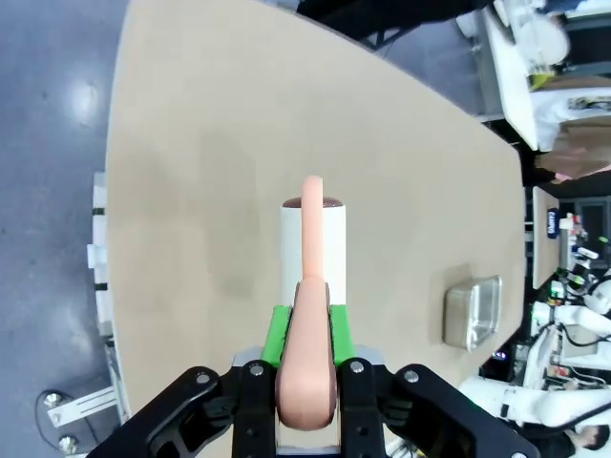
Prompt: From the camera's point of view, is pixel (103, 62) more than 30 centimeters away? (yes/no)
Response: Yes

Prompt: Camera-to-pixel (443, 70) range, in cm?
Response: 251.5 centimeters

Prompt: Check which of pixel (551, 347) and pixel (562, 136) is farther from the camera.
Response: Pixel (551, 347)

